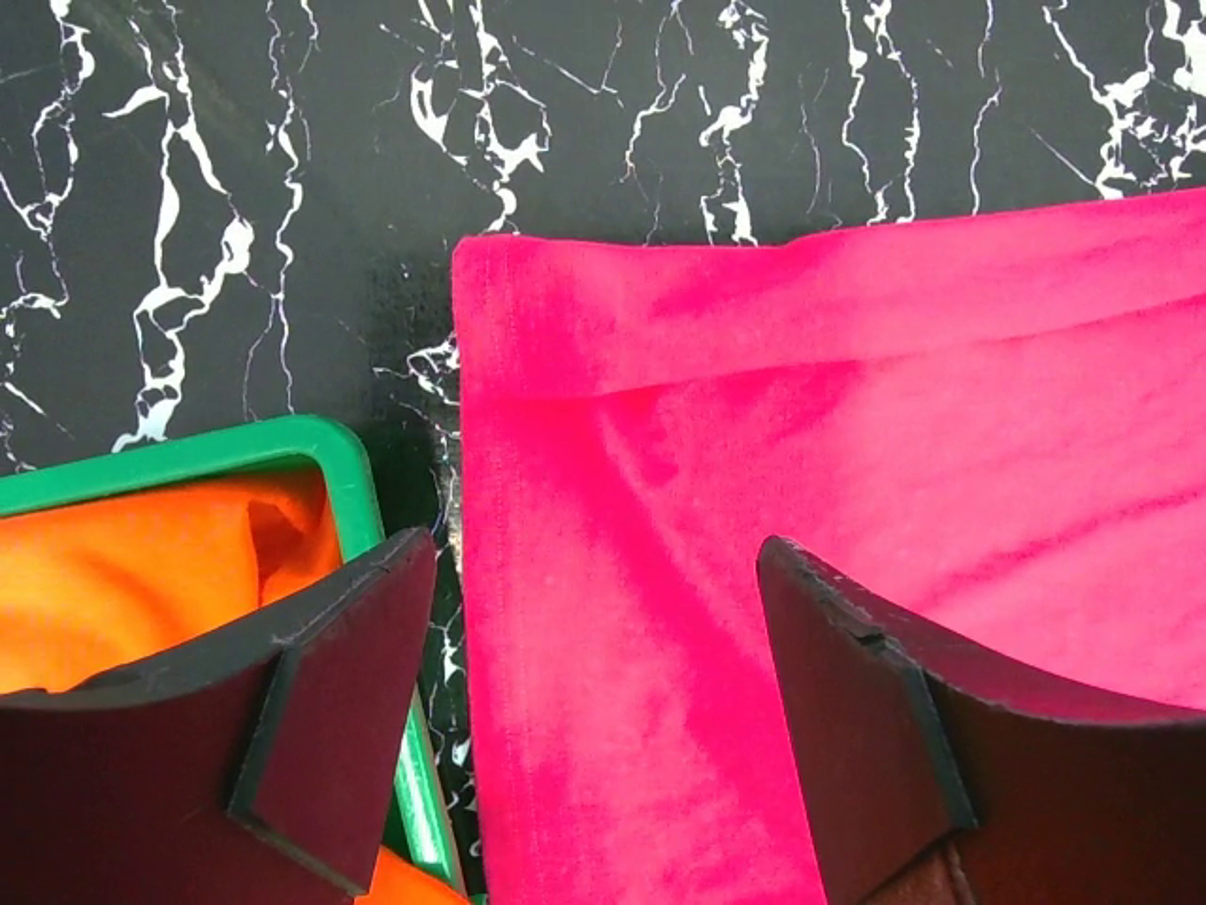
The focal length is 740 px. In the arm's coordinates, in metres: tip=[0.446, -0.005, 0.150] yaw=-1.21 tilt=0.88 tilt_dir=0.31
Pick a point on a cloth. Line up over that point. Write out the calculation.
Cloth: at (952, 404)
Where the gripper would land: (578, 514)
Error right in the picture ≈ 0.149 m
Error up in the picture ≈ 0.044 m
Picture right, in the arm's axes = (cos(yaw), sin(yaw)) = (cos(-1.21), sin(-1.21)) = (0.353, -0.936)
Picture up, in the arm's axes = (-sin(yaw), cos(yaw)) = (0.936, 0.353)
Move = error right × picture right + error up × picture up = 0.149 × (0.353, -0.936) + 0.044 × (0.936, 0.353) = (0.094, -0.124) m
Target = tip + move = (0.446, -0.005) + (0.094, -0.124) = (0.540, -0.129) m
Distance to move = √(0.094² + (-0.124)²) = 0.156 m
Lined up already (within 0.02 m)? 0.156 ≥ 0.02, so no
